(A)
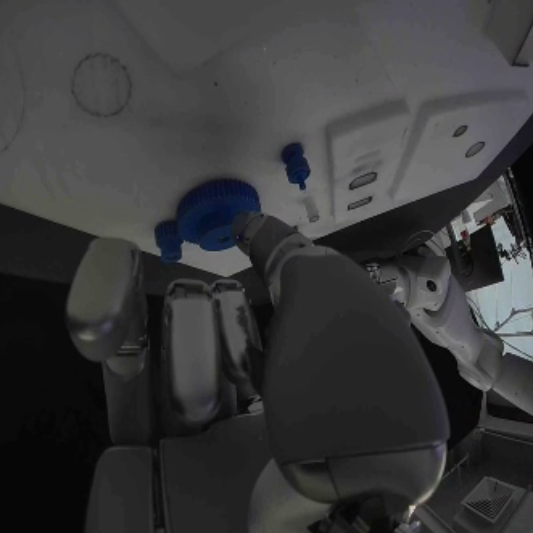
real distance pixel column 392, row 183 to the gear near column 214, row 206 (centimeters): 16.6
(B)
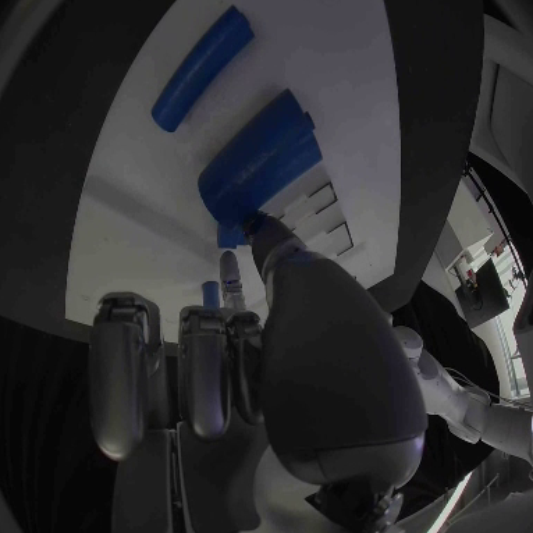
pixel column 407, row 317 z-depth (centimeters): 105.0
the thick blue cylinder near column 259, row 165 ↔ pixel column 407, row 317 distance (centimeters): 141.1
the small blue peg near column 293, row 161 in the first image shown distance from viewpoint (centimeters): 11.8
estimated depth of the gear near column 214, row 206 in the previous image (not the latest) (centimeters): 13.0
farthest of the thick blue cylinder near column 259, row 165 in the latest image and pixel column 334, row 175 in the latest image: pixel column 334, row 175 in the latest image
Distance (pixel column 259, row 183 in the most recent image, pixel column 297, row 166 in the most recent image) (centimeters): 2.0
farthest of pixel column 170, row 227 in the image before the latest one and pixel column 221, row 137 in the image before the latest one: pixel column 170, row 227 in the image before the latest one
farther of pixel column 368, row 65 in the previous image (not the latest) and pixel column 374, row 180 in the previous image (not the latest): pixel column 374, row 180 in the previous image (not the latest)
